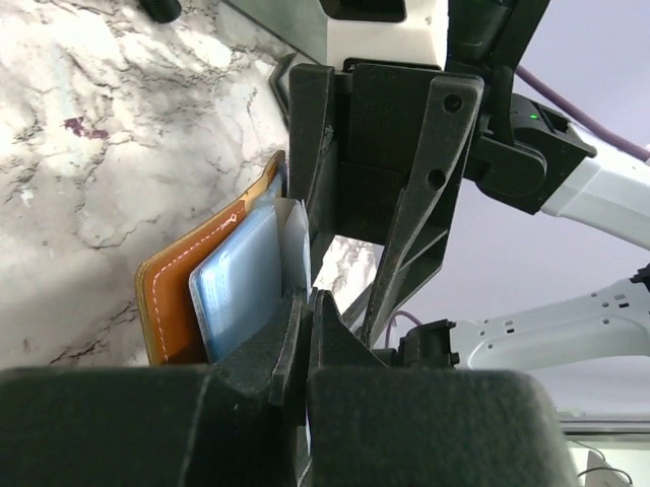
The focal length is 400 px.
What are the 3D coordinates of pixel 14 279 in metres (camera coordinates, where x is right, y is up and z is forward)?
(-0.129, -0.013, 0.162)

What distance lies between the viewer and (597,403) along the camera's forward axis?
705 mm

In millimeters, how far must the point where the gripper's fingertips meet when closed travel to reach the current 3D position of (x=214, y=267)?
48

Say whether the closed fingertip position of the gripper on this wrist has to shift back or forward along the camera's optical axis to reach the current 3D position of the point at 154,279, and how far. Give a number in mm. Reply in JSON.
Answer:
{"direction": "back", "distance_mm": 50}

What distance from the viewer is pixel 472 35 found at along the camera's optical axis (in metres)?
0.227

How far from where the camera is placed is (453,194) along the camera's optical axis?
0.197 meters

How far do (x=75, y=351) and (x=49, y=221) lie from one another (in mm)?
61

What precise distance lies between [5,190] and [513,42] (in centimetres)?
27.2

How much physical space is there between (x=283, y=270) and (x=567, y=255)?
0.687 m

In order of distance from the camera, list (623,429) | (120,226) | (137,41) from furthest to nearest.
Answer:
(623,429) → (137,41) → (120,226)

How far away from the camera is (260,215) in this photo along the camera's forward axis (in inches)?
5.90

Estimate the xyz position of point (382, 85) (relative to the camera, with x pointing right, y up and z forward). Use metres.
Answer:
(0.025, 0.076, 0.185)

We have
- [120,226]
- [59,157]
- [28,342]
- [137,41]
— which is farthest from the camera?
[137,41]

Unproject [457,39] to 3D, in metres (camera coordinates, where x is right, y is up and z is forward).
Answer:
(0.075, 0.121, 0.229)

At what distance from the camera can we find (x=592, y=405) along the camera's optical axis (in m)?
0.708

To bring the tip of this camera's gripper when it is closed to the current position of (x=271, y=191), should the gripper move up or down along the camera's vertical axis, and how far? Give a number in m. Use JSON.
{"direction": "up", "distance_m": 0.044}

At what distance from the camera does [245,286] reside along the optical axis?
0.411 ft

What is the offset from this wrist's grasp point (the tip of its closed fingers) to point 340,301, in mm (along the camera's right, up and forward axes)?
(24, -54, 398)

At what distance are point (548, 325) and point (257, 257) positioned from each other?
0.374 metres

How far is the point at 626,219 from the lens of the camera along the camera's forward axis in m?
0.290

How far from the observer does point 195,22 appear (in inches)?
12.17

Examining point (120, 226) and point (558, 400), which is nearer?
point (120, 226)

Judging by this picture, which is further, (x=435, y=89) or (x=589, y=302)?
(x=589, y=302)

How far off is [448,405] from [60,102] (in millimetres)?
229

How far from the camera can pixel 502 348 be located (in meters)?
0.419

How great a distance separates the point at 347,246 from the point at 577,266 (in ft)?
1.345

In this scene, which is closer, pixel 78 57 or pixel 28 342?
pixel 28 342
